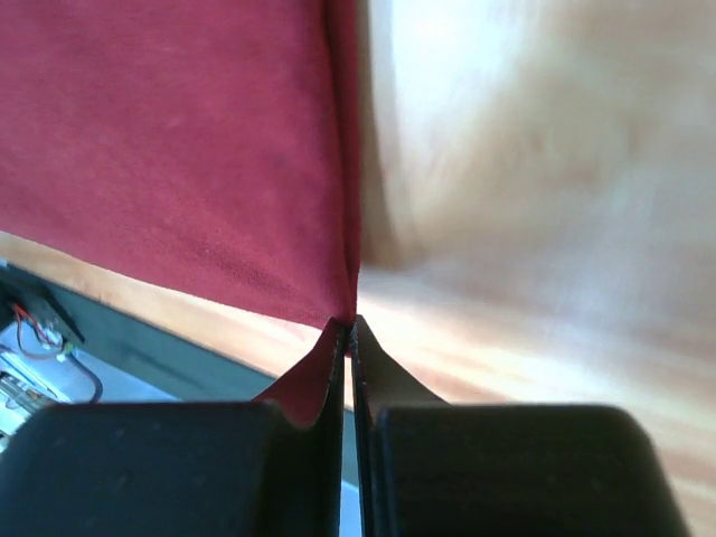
From where the picture was taken, point (708, 171) is about 86 millimeters away.
The distance between the lens and point (571, 39) is 82 millimeters.
The depth at point (272, 224) is 142 millimeters.
Depth-wise, point (138, 364) exceeds point (56, 157) by 216 millimeters.
Comparing point (56, 307) and point (360, 200), the smaller distance from the camera belongs to point (360, 200).
A string stretched from point (360, 200) to point (56, 157) would measure 127 millimeters.
